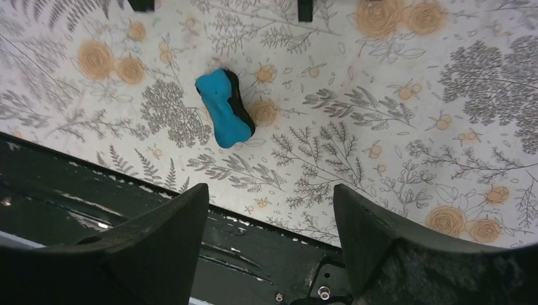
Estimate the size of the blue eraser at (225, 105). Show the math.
Actual size: about 7.0 cm
Edge pixels: (212, 71), (239, 141)
Size in the image = sqrt((239 - 212)^2 + (141 - 71)^2) = 75 px
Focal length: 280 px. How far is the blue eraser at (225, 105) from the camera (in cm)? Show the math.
Distance from the camera = focal length * actual size / size in the image = 280 * 7.0 / 75 = 26.1 cm
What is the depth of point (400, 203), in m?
0.284
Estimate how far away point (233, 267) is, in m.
0.320
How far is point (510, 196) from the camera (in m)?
0.270
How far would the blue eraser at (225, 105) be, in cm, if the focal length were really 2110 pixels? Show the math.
Distance from the camera = focal length * actual size / size in the image = 2110 * 7.0 / 75 = 196.9 cm
